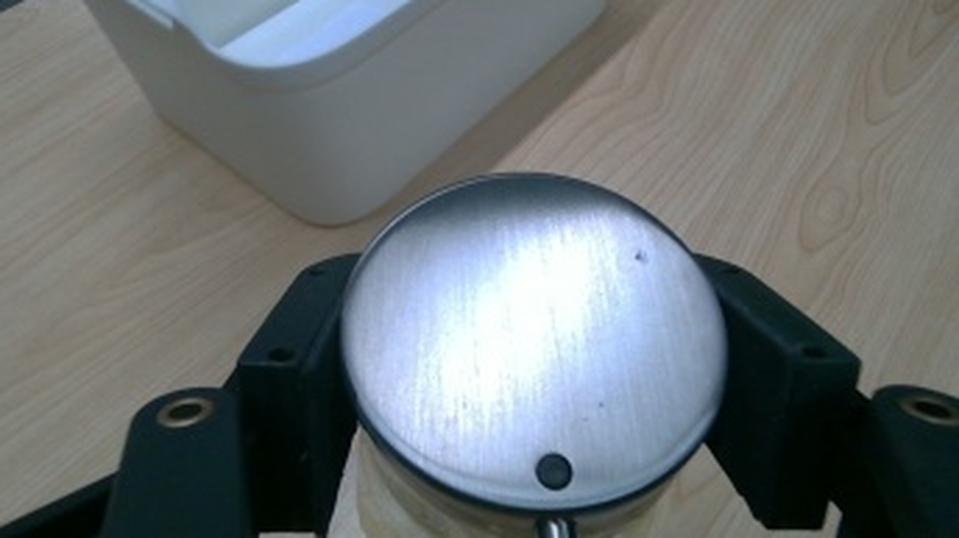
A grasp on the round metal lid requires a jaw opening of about 5 cm.
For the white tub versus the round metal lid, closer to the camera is the round metal lid.
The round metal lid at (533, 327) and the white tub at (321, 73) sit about 16 cm from each other.
